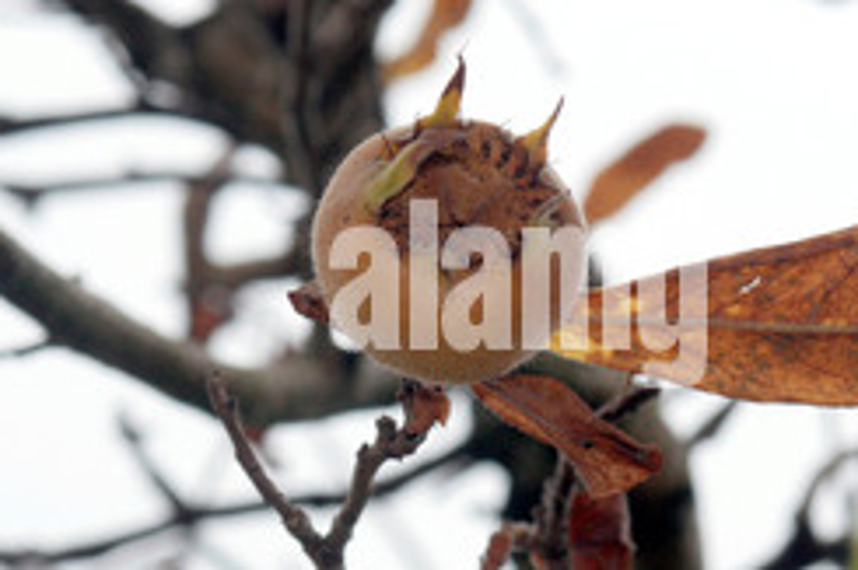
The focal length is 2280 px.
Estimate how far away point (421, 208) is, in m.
0.285
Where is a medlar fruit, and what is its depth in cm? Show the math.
Pixel: (450, 246)
Endpoints: (436, 382), (460, 61)
Span in pixels = sqrt((460 - 436)^2 + (382 - 61)^2) = 322 px
True span ≈ 4.0 cm
Distance from the camera = focal length * true span / span in pixels = 2280 * 4.0 / 322 = 28.3 cm
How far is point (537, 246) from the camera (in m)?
0.285
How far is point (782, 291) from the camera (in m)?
0.311
